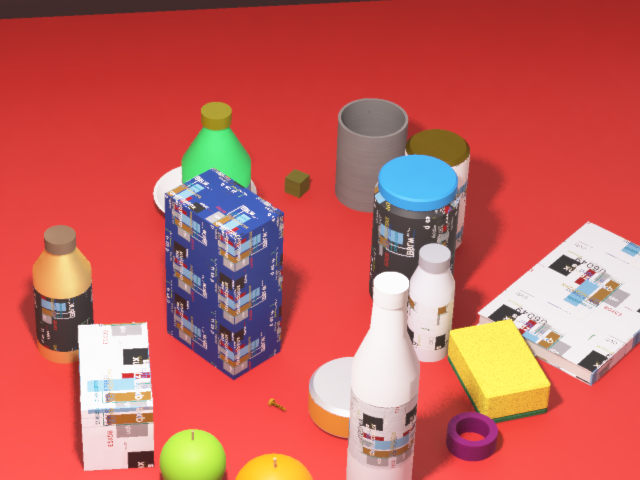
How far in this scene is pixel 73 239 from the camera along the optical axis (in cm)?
198.7

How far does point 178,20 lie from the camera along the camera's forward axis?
2553 mm

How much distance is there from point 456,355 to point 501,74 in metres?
0.540

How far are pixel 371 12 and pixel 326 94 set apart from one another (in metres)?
0.190

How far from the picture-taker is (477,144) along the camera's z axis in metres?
2.366

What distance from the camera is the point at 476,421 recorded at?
1.984 meters

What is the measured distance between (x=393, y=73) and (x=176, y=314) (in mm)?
540

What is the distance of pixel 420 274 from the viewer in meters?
2.020

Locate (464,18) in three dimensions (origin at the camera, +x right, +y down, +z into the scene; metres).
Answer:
(0.176, -0.270, 2.576)

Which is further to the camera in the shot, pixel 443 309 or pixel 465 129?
pixel 465 129

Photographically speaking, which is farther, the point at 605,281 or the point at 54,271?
the point at 605,281

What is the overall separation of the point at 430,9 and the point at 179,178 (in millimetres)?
481

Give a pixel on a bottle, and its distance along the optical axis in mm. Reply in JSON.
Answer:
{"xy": [61, 295], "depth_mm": 2001}

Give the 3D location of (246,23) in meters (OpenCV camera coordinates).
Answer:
(-0.089, -0.262, 2.552)

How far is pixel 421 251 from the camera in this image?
201.6 cm

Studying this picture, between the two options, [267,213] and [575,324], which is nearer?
[267,213]

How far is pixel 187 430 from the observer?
6.262ft

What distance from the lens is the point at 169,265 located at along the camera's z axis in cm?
203.6
